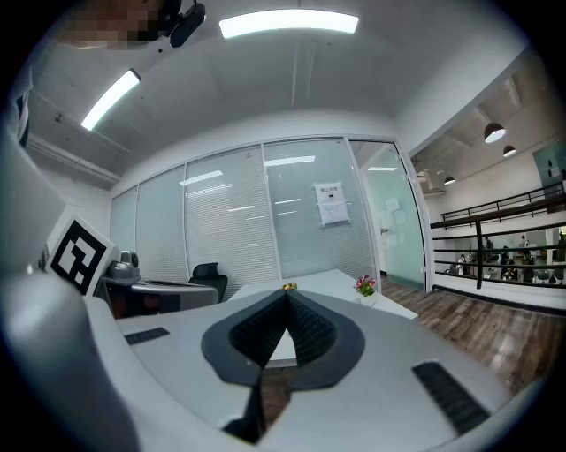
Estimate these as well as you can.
Does point x=392, y=288 lie farther from the camera than point x=258, y=154?
(A) Yes
(B) No
(A) Yes
Does point x=213, y=115 lie farther from the camera than point x=339, y=290?
(A) Yes
(B) No
(A) Yes
what is distance between point x=258, y=154 and point x=392, y=288
(A) 10 ft
(B) 20 ft
(C) 41 ft
(A) 10 ft
What's the as-the-crow-flies distance from point x=263, y=224 to point x=377, y=128?
(A) 16 ft
(B) 7 ft
(B) 7 ft
please estimate depth for point x=290, y=186
(A) 11 ft
(B) 7 ft
(C) 5 ft
(C) 5 ft
Guess how far point x=377, y=128 is from the lens. Give it in feet. No need to be exact.
5 ft
What's the depth of point x=263, y=224 in this frame?
(A) 5 ft
(B) 8 ft
(A) 5 ft
